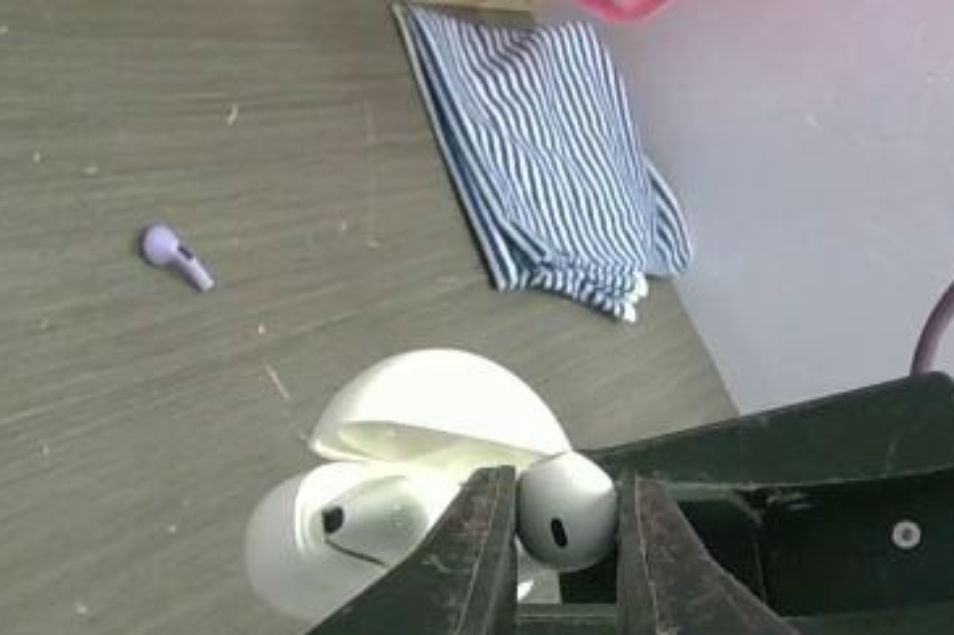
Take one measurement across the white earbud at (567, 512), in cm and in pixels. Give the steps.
Real span ≈ 1.6 cm
Endpoints: (567, 453), (567, 570)
Apparent span = 570 − 453 = 117 px
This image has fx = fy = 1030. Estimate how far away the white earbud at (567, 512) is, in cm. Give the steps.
Depth = focal length × real span / apparent span = 1030 × 1.6 / 117 = 14.1 cm
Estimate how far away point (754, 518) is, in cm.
21.9
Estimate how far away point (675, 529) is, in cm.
11.9
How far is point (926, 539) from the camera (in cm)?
21.3
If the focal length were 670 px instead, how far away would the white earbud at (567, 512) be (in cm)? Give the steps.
Depth = focal length × real span / apparent span = 670 × 1.6 / 117 = 9.2 cm
